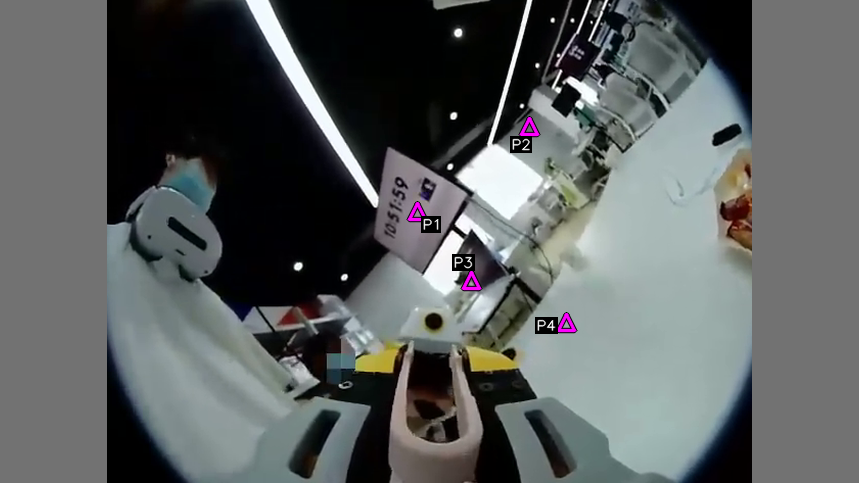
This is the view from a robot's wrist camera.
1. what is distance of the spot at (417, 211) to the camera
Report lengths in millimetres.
859 millimetres
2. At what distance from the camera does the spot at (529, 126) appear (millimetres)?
4985 millimetres
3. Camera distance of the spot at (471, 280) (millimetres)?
1072 millimetres
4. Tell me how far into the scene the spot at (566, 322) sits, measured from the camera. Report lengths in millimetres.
405 millimetres
